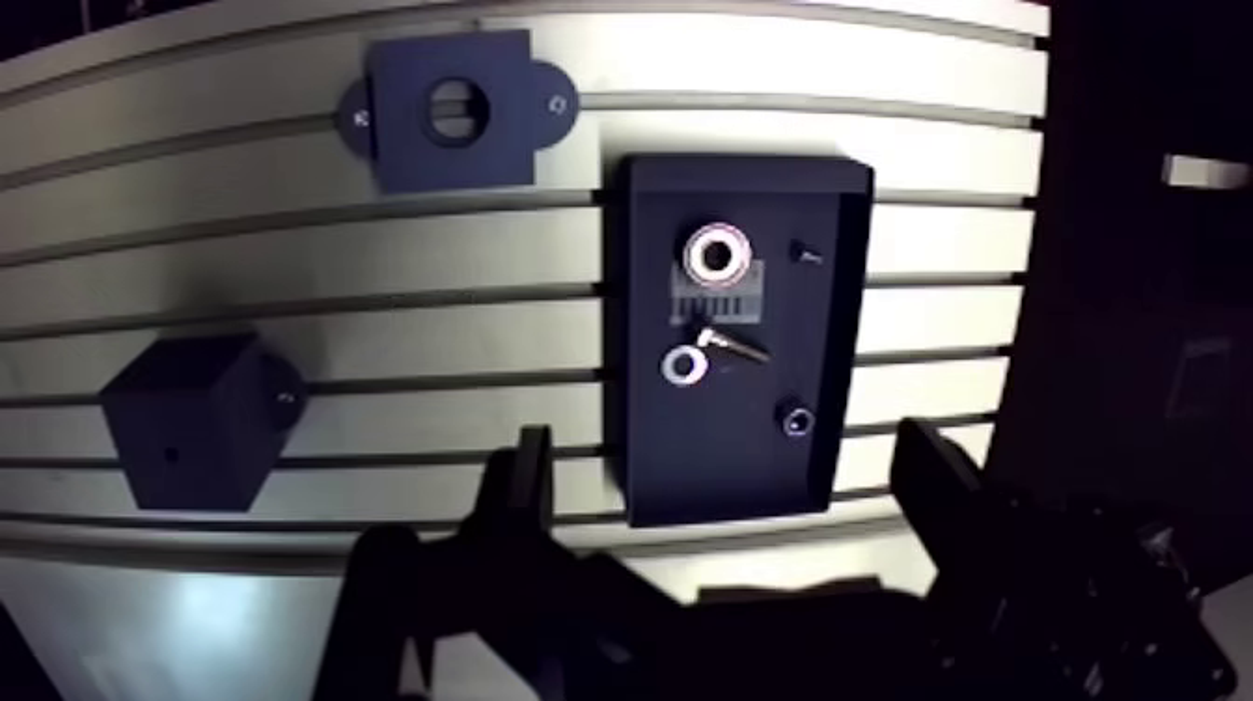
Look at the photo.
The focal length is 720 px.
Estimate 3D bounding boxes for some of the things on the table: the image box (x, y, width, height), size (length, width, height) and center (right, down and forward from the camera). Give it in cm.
black block with hole: [101, 334, 205, 177], [9.3, 7.5, 7.2], [-22.8, 3.4, 34.4] cm
black block with hole: [336, 30, 242, 164], [11.6, 7.3, 2.6], [-8.2, -11.5, 32.2] cm
black box: [606, 155, 267, 371], [21.6, 13.6, 3.2], [5.9, 0.1, 38.7] cm

